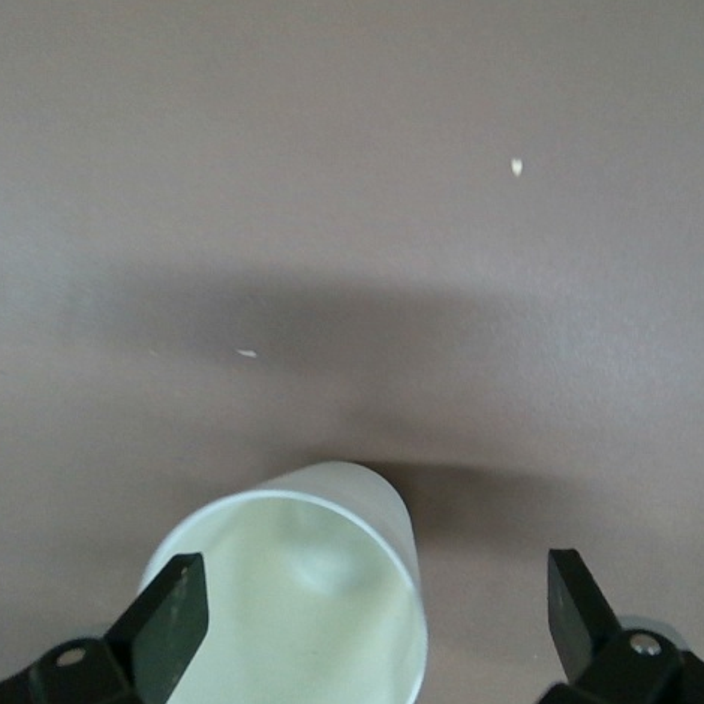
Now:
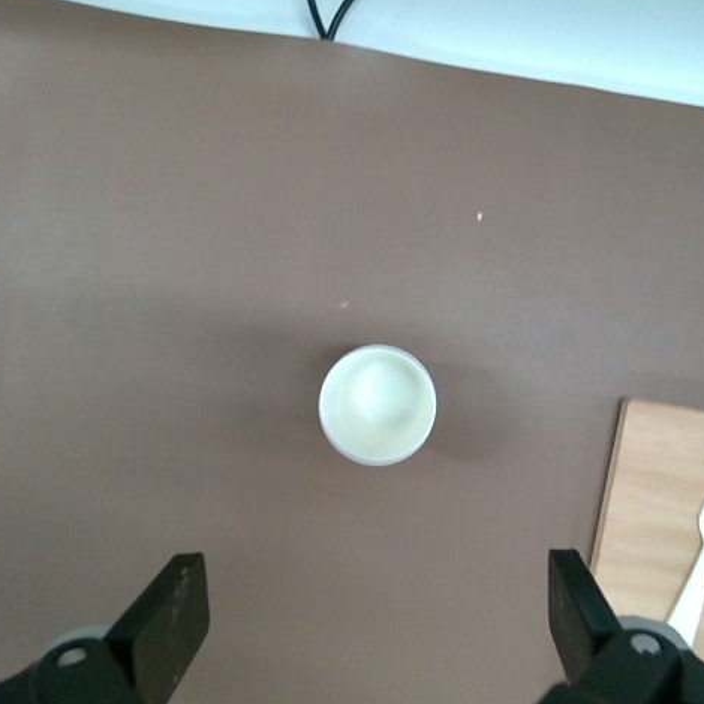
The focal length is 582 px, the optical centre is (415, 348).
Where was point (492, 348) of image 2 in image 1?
[549, 433]
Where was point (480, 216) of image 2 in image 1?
[517, 166]
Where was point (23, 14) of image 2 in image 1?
out of view
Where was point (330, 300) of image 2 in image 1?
[226, 342]
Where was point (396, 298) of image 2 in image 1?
[354, 337]
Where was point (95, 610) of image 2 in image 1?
out of view
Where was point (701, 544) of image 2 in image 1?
out of view
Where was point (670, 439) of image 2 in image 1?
out of view
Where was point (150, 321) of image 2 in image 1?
out of view
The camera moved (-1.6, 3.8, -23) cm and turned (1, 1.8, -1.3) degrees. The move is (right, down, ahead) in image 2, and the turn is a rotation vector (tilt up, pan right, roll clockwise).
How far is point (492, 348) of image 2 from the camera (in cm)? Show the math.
Match in image 1: (549, 433)
Lens distortion: small
With the camera's turn undone = (549, 433) rotated by (-1, -1.8, 1.3) degrees = (528, 446)
Disparity in y = 446 - 348 = 98 px
Pixels from centre = 446 - 348 = 98 px
Depth = (focal length × move down - pixels from centre × move ahead) / disparity = (582 × 3.8 - 98 × (-23)) / 98 = (2211.6 - (-2254)) / 98 = 4465.6 / 98 = 45.6 cm
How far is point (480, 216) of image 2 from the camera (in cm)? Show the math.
Match in image 1: (517, 166)
Lens distortion: small
With the camera's turn undone = (517, 166) rotated by (-1, -1.8, 1.3) degrees = (502, 180)
Disparity in y = 180 - 216 = -36 px
Pixels from centre = 180 - 348 = -168 px
Depth = (focal length × move down - pixels from centre × move ahead) / disparity = (582 × 3.8 - (-168) × (-23)) / (-36) = (2211.6 - 3864) / (-36) = -1652.4 / (-36) = 45.9 cm
